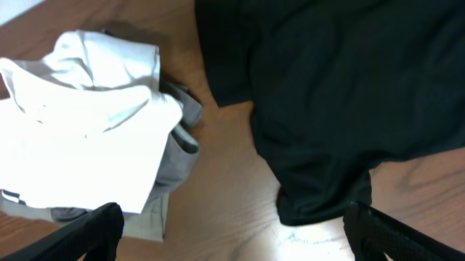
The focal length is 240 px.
- Because of the black fabric at (346, 67), which side of the frame is the risky lane, right or left?
- right
- To put the black fabric at (346, 67) dead centre, is aiming the camera a bit more to the left the correct fix?
- no
- Pulling the white garment at (89, 119) toward the side edge of the photo it's farthest from: left or right?
- right
